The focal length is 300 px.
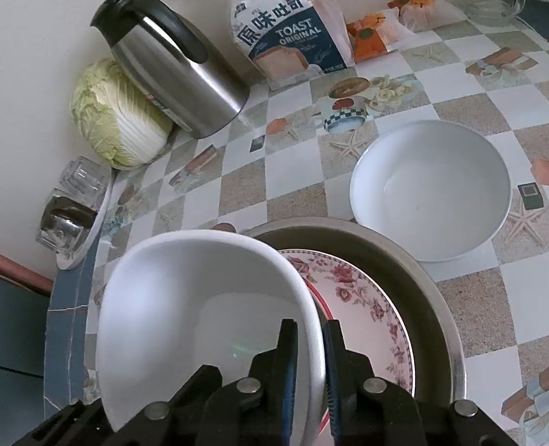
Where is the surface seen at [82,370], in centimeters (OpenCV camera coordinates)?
(-34.6, 24.4, 39.6)

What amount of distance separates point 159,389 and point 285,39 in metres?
0.384

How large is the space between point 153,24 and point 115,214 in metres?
0.351

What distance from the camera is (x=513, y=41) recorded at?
244 millimetres

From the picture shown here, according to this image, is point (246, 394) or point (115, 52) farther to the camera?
point (115, 52)

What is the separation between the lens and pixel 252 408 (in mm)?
70

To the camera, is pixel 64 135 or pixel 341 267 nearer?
pixel 341 267

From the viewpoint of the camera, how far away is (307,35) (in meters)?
0.318

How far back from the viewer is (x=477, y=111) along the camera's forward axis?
237 millimetres

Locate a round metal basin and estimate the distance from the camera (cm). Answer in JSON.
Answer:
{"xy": [435, 311], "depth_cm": 14.1}

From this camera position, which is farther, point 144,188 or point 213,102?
point 144,188

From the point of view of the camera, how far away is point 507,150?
0.676ft

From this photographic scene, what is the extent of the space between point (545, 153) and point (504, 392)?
212 millimetres

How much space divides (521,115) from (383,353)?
0.880 feet

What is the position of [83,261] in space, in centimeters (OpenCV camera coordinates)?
(-40.7, 7.0, 53.4)

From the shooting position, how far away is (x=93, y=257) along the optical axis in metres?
0.511

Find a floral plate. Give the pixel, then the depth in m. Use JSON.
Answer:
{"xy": [361, 295], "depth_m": 0.183}

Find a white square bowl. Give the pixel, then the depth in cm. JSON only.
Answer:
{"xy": [181, 311], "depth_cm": 15.6}

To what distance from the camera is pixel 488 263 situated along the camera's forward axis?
0.182 meters

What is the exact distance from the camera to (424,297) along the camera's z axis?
14.9 centimetres
